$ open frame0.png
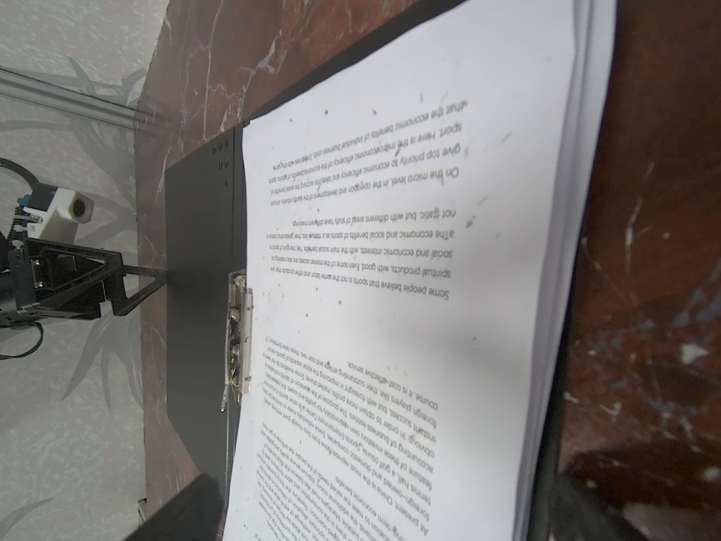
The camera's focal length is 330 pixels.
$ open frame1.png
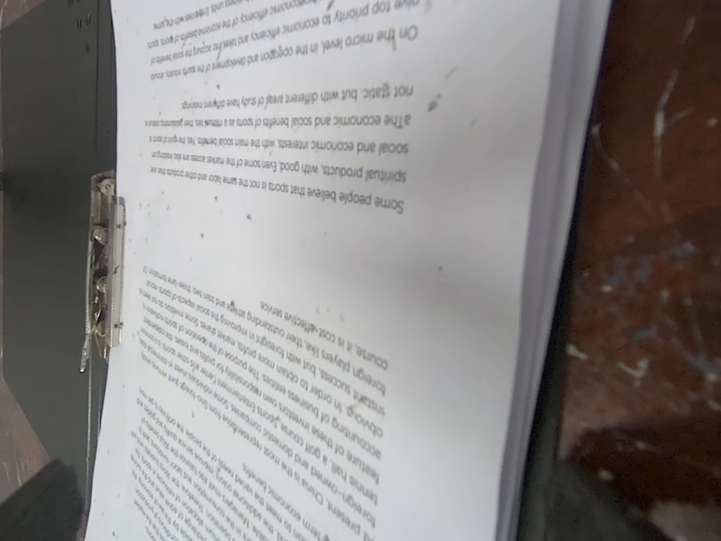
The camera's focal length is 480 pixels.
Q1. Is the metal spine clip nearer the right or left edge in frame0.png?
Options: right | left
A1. left

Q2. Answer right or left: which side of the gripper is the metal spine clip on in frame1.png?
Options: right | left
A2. left

